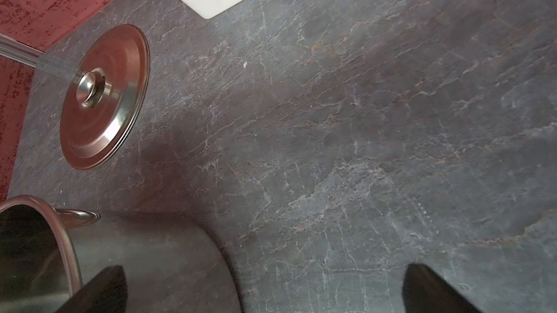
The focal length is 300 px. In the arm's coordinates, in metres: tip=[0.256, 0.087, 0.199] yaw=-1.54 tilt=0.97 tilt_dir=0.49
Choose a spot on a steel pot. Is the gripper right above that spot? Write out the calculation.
Steel pot: pixel (24, 262)
Where the gripper would land: (387, 256)
Error right in the picture ≈ -0.355 m
Error up in the picture ≈ -0.012 m
Picture right, in the arm's axes = (cos(yaw), sin(yaw)) = (cos(-1.54), sin(-1.54)) = (0.031, -1.000)
Picture up, in the arm's axes = (-sin(yaw), cos(yaw)) = (1.000, 0.031)
Move = error right × picture right + error up × picture up = -0.355 × (0.031, -1.000) + (-0.012) × (1.000, 0.031) = (-0.023, 0.355) m
New position = tip + move = (0.256, 0.087) + (-0.023, 0.355) = (0.233, 0.442) m
Distance to move = √((-0.023)² + 0.355²) = 0.356 m
Lined up (within 0.02 m)? 0.356 ≥ 0.02, so no
